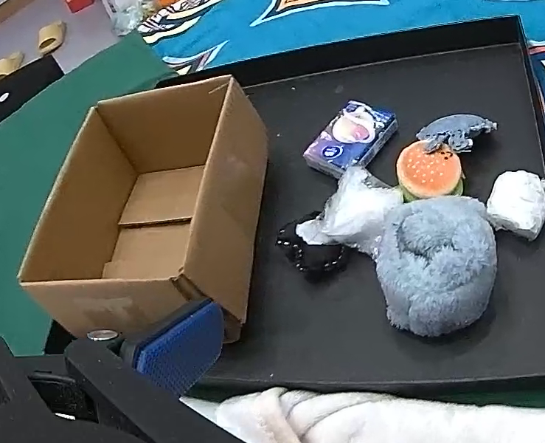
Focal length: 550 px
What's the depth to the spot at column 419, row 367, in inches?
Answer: Looks like 13.6 in.
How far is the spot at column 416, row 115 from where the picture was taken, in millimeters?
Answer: It's 476 mm away.
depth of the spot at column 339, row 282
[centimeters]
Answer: Depth: 40.9 cm.
